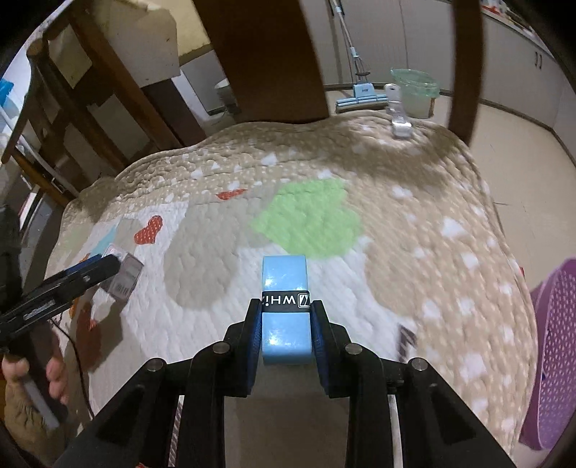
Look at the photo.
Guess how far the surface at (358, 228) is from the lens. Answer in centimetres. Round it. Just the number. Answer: 15
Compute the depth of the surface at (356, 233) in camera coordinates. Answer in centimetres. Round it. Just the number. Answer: 15
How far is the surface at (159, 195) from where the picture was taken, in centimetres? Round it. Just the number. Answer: 26
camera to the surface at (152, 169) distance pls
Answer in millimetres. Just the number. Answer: 269
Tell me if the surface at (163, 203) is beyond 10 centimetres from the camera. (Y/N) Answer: Y
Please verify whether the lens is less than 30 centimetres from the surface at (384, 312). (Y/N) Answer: Y
